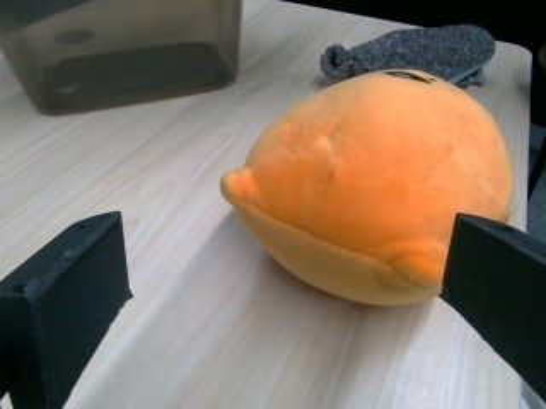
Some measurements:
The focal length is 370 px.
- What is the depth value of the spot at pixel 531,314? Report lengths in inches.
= 2.9
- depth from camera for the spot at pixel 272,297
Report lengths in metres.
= 0.211
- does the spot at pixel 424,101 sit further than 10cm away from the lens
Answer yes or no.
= Yes
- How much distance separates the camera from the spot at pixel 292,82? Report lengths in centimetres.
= 38.5
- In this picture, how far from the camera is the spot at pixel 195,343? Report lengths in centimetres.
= 18.9
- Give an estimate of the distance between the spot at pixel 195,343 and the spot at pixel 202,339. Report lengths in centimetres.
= 0.4
